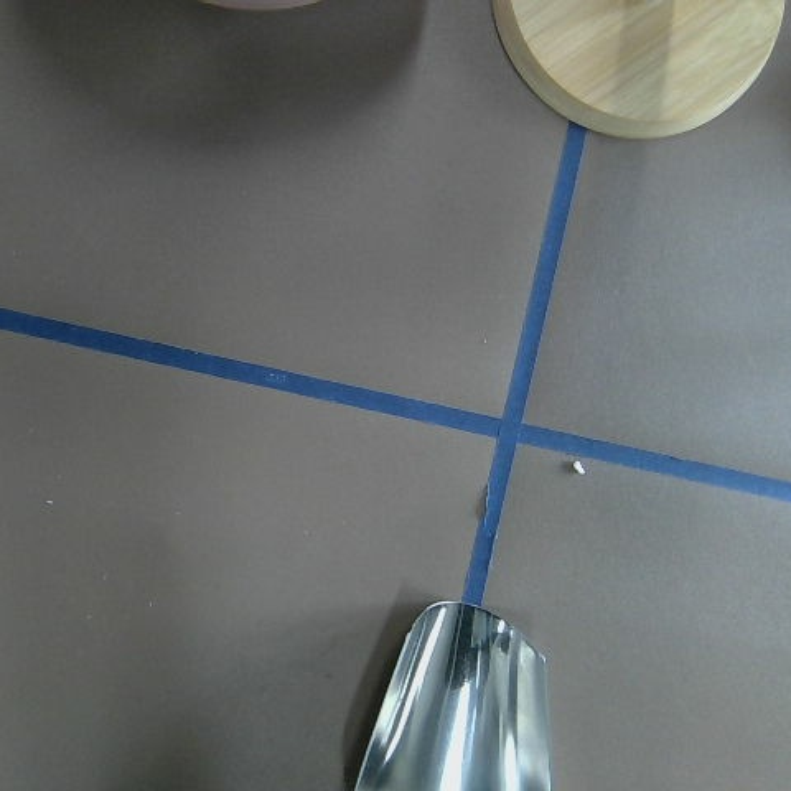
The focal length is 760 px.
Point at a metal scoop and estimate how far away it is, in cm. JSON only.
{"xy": [462, 724], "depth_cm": 36.1}
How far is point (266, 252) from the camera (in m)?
0.375
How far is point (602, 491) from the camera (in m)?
0.387
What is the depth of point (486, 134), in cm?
38.3
